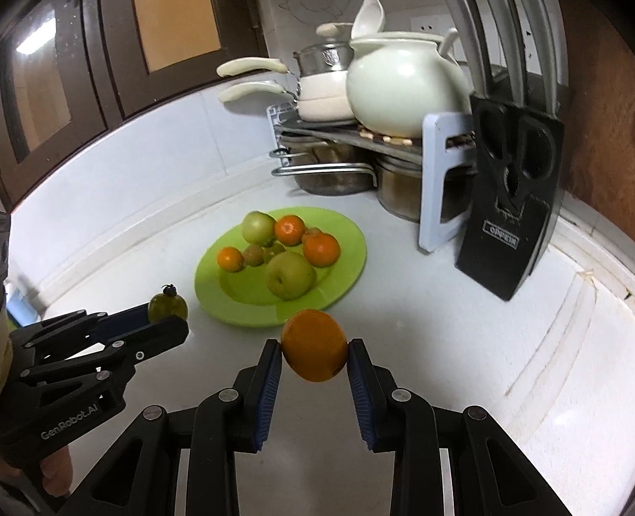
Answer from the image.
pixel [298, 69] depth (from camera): 38.1 centimetres
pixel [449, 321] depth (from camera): 23.0 centimetres
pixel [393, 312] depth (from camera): 25.1 centimetres
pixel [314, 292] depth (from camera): 26.9 centimetres
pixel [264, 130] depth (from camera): 52.4 centimetres
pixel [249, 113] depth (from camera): 48.4 centimetres
